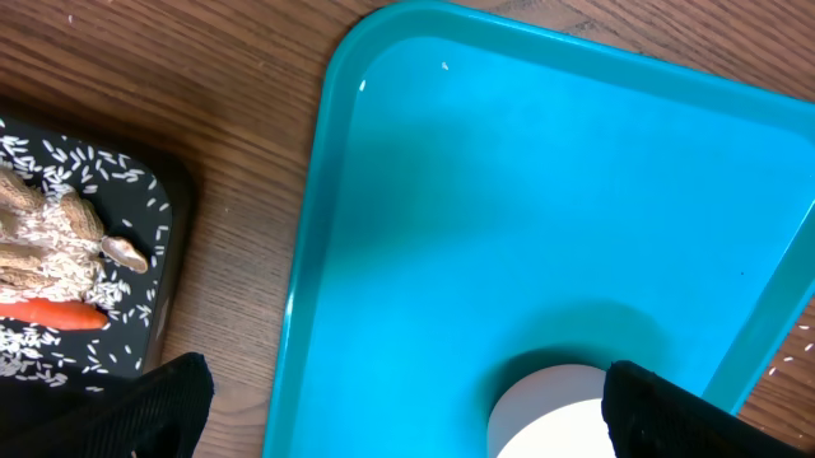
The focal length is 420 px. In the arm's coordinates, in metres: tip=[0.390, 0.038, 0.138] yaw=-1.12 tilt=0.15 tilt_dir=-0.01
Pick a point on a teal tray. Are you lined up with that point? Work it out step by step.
Teal tray: pixel (555, 220)
Where the gripper would land: (390, 209)
Offset right in the picture ≈ 0.094 m
Offset up in the picture ≈ -0.007 m
Picture right, in the arm's axes = (cos(yaw), sin(yaw)) = (cos(-1.12), sin(-1.12)) = (0.436, -0.900)
Picture up, in the arm's axes = (-sin(yaw), cos(yaw)) = (0.900, 0.436)
Move = offset right × picture right + offset up × picture up = 0.094 × (0.436, -0.900) + (-0.007) × (0.900, 0.436) = (0.035, -0.088) m
New position = tip + move = (0.390, 0.038) + (0.035, -0.088) = (0.425, -0.050) m
Distance to move = √(0.035² + (-0.088)²) = 0.095 m
Lined up (within 0.02 m)? 0.095 ≥ 0.02, so no
